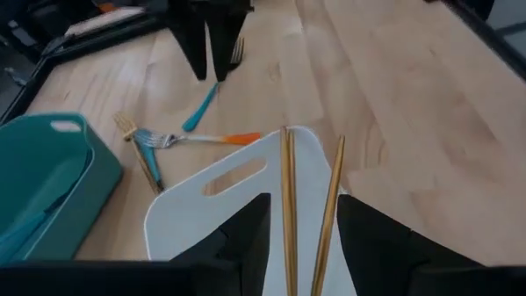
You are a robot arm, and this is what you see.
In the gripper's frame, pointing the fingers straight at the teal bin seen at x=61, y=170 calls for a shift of 31.3 centimetres left and 8.9 centimetres down.
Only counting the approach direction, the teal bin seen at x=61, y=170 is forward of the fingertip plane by 25.9 centimetres.
